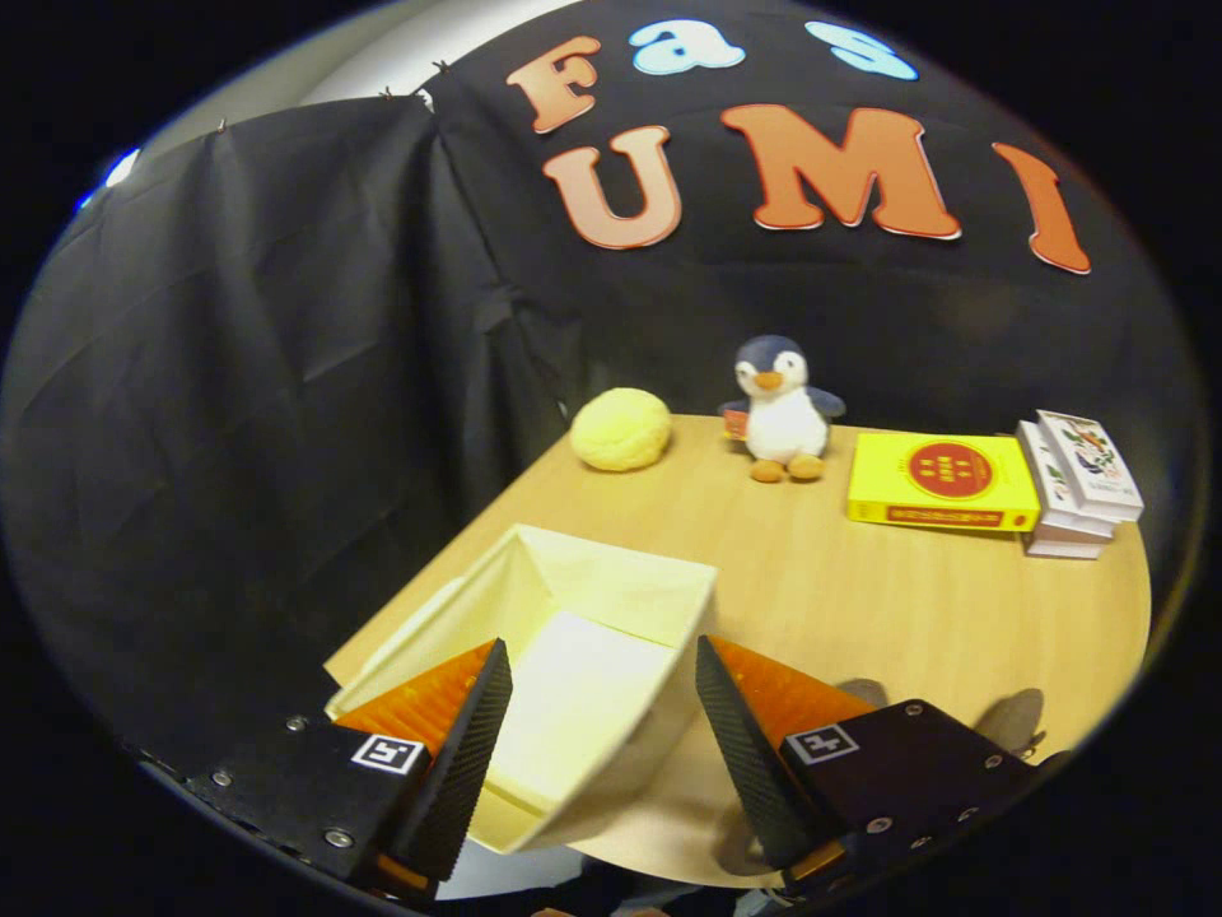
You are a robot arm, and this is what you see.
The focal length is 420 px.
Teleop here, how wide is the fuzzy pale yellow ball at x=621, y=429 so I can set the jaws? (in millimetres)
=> approximately 170 millimetres
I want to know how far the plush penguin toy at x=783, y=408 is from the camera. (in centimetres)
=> approximately 55.7 centimetres
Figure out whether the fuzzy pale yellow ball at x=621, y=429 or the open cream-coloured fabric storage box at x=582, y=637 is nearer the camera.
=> the open cream-coloured fabric storage box
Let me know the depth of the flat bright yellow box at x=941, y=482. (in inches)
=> approximately 15.6 inches
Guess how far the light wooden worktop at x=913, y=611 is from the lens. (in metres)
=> approximately 0.320 metres
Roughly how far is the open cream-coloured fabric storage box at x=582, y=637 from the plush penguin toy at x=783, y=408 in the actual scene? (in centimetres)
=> approximately 44.5 centimetres
